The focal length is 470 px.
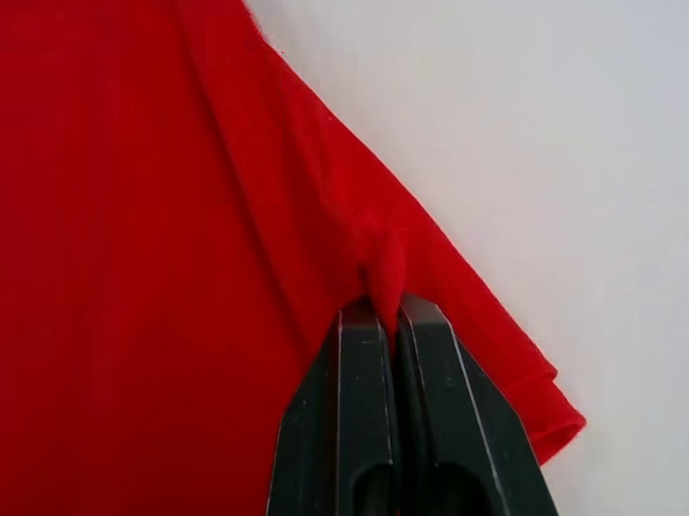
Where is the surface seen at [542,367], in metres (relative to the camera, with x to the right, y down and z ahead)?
(0.049, 0.027, 0.112)

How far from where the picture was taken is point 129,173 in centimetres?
15.6

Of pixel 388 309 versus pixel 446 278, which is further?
pixel 446 278

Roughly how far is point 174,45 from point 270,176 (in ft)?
0.276

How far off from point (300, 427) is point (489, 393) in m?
0.026

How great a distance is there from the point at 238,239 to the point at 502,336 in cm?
8.0

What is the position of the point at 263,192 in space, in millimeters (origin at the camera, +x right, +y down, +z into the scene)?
(-24, -19, 138)

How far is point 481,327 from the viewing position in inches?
4.43

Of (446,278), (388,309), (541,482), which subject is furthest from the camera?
(446,278)

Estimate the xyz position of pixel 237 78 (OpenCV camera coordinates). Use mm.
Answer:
(-38, -63, 164)

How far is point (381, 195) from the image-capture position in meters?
0.133

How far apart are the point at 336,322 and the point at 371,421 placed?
23 mm

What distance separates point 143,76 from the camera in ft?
0.574

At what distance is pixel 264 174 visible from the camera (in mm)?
141

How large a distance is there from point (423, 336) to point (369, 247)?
34mm

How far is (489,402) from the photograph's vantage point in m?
0.061

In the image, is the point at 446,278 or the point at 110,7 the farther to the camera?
the point at 110,7

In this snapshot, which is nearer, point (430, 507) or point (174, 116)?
point (430, 507)

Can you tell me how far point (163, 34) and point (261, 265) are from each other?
113mm

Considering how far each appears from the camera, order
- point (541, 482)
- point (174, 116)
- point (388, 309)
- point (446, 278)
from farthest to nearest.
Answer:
point (174, 116)
point (446, 278)
point (388, 309)
point (541, 482)

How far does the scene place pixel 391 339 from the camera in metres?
0.073

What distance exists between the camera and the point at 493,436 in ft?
0.188

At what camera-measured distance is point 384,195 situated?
0.436 feet
